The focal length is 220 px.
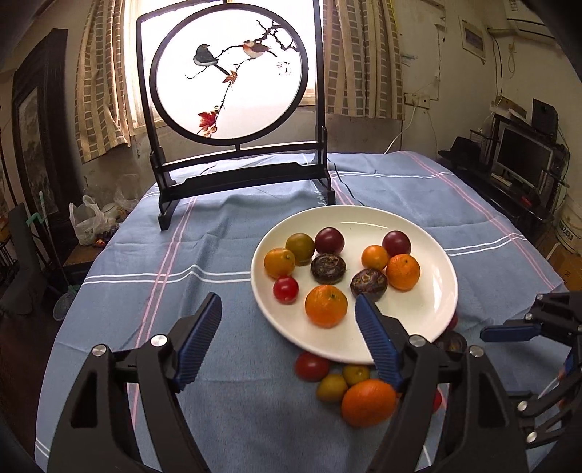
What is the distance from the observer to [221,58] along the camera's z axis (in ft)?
0.958

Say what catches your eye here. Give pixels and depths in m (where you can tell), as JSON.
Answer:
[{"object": "monitor", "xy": [520, 156]}, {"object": "plastic bag", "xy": [87, 222]}, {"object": "red tomato", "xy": [286, 288], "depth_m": 0.235}, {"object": "black stand", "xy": [233, 109], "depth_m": 0.360}, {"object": "white plate", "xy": [429, 313], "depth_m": 0.207}]

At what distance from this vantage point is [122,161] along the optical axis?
37.22 inches

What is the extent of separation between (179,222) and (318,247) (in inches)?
10.88

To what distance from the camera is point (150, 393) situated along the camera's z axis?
45mm

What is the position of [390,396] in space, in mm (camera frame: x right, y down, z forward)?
(79, 122, 127)

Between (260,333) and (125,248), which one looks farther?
(125,248)

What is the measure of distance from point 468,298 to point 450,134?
1.381 m

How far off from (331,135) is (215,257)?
1.009m

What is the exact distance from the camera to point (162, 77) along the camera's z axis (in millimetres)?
277

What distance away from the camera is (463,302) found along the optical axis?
216 mm

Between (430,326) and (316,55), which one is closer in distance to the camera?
(430,326)

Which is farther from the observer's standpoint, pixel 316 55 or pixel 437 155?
pixel 437 155

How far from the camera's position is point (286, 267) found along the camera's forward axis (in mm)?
252

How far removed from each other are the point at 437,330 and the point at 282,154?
0.617 meters

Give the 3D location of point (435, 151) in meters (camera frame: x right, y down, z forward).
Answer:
(0.930, -0.550, 1.109)

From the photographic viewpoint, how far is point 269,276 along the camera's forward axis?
0.855 feet

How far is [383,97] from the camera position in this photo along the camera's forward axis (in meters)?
0.817
